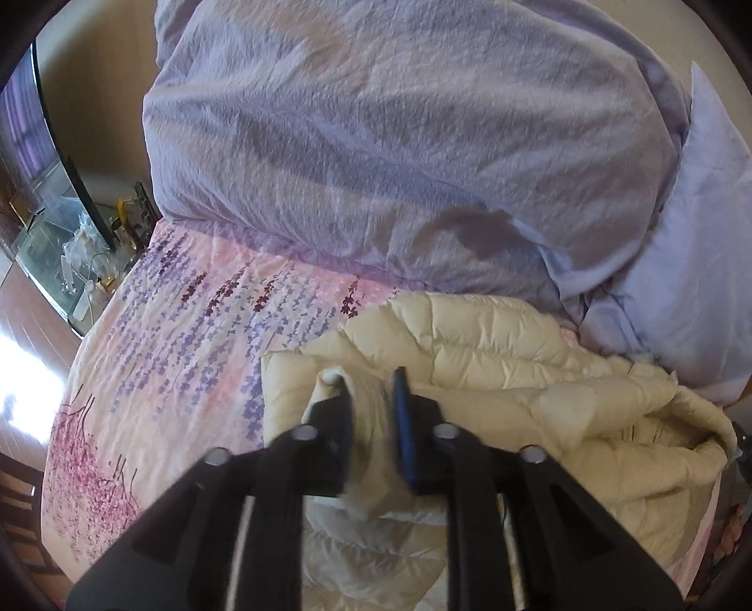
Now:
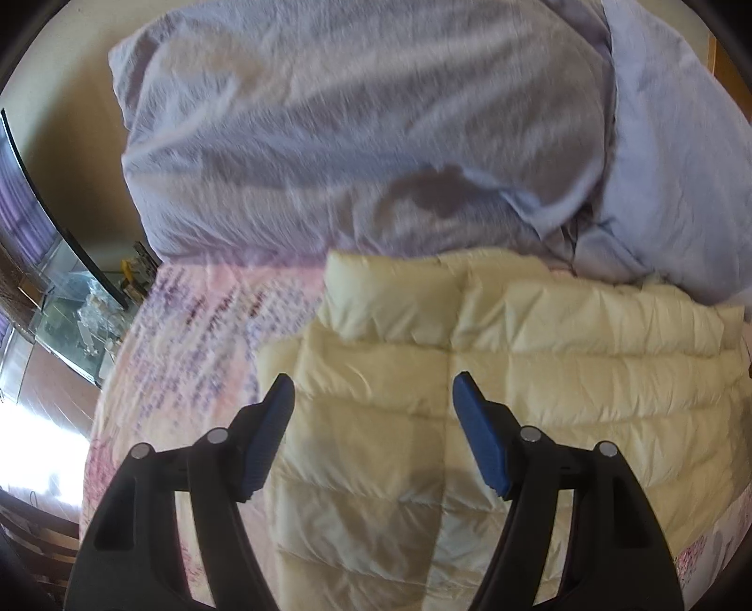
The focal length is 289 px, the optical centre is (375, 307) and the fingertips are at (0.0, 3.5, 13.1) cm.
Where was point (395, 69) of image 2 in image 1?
[492, 101]
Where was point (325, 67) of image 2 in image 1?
[415, 70]
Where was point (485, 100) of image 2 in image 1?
[565, 164]
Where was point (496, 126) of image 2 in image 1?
[564, 191]
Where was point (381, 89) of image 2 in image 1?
[471, 117]
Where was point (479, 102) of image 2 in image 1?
[559, 163]
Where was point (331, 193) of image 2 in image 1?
[376, 204]
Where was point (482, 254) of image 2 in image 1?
[506, 304]
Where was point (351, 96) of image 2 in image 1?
[435, 113]
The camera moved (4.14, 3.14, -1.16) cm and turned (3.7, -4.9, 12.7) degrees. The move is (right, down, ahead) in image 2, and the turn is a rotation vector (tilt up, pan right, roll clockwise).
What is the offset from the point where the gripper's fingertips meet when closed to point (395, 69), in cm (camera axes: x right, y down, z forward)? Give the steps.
Match in image 1: (492, 101)
Lens distortion: too large to triangulate
Depth: about 15.0 cm
Right of the camera: about 1.4 cm
Down from the camera: about -16.6 cm
From the fingertips = (right, down, depth) - fingertips = (1.4, -16.6, 15.0) - (0.0, 3.5, 13.1) = (1.4, -20.1, 1.9) cm
Between the fingers? no
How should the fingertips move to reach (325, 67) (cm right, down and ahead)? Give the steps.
Match in image 1: (415, 70)
Lens distortion: too large to triangulate
Depth: about 15.5 cm
Right of the camera: about -3.6 cm
Down from the camera: about -17.6 cm
From the fingertips = (right, down, depth) - fingertips = (-3.6, -17.6, 15.5) - (0.0, 3.5, 13.1) = (-3.6, -21.1, 2.4) cm
Between the fingers? no
